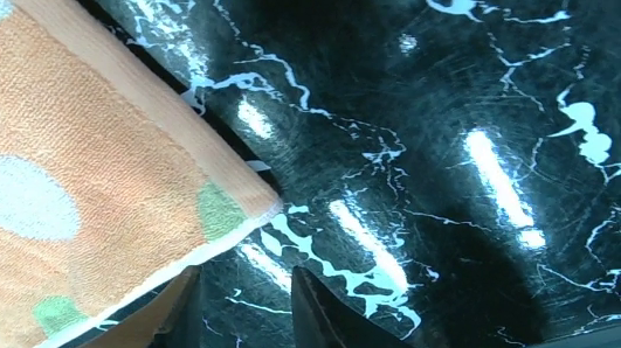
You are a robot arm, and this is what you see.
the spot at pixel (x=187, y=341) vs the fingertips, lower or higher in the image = lower
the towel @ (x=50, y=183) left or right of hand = left
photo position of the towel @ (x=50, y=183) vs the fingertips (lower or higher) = higher
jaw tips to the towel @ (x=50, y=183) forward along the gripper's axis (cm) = 3.8
